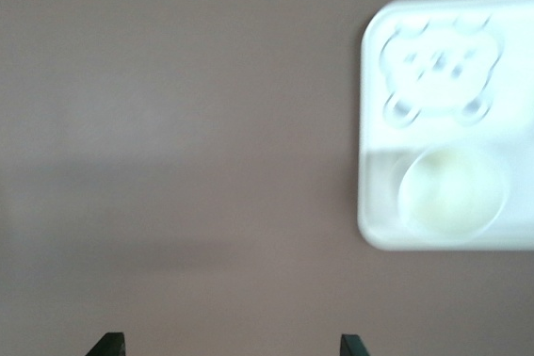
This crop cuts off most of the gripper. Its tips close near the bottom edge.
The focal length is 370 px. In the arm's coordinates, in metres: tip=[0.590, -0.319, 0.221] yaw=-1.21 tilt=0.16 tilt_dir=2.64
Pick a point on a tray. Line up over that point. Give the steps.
Tray: at (377, 174)
Where the gripper would land: (272, 233)
Gap right in the picture ~ 0.103 m
Gap up in the picture ~ 0.061 m
Picture right, in the arm's axes = (cos(yaw), sin(yaw)) = (cos(-1.21), sin(-1.21)) = (0.353, -0.936)
Picture up, in the arm's axes = (-sin(yaw), cos(yaw)) = (0.936, 0.353)
Move = gap right * picture right + gap up * picture up = 0.103 * (0.353, -0.936) + 0.061 * (0.936, 0.353) = (0.093, -0.075) m
Goal = tip + move = (0.590, -0.319) + (0.093, -0.075) = (0.683, -0.394) m
Distance to move = sqrt(0.093**2 + (-0.075)**2) = 0.119 m
Already lined up (within 0.02 m)? 0.119 >= 0.02, so no
